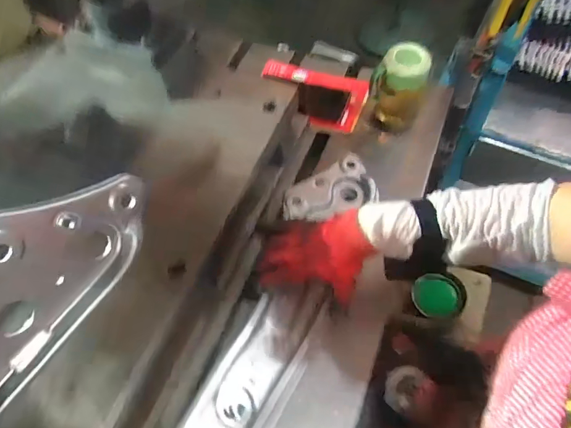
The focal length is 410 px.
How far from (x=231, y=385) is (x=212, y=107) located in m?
0.363

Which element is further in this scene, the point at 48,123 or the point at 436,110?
the point at 436,110

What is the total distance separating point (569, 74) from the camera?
0.972m

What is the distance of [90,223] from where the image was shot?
33.6 cm

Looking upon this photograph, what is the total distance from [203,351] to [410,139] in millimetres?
458

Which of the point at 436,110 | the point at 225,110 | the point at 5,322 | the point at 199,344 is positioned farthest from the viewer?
the point at 436,110

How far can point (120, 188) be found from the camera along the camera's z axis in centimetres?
34.1

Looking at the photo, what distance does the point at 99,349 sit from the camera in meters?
0.462

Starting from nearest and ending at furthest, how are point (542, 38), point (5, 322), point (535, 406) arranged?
point (535, 406)
point (5, 322)
point (542, 38)

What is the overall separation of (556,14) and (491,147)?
0.318 meters

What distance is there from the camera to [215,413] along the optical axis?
456 mm

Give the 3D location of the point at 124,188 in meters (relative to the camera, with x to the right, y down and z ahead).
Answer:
(-0.135, -0.022, 0.343)

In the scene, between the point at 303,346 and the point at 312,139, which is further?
the point at 312,139

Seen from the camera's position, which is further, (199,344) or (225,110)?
(225,110)

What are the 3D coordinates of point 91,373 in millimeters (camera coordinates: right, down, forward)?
(-211, 174, 449)

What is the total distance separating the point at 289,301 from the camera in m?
0.494

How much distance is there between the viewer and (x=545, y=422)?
227 millimetres

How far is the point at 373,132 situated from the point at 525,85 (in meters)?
0.605

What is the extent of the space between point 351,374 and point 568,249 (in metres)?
0.271

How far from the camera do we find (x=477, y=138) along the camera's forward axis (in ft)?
3.296

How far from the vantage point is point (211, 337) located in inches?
19.90

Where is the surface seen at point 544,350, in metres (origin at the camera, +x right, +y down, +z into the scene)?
(0.163, 0.086, 0.256)

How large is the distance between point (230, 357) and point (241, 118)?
32.6 centimetres
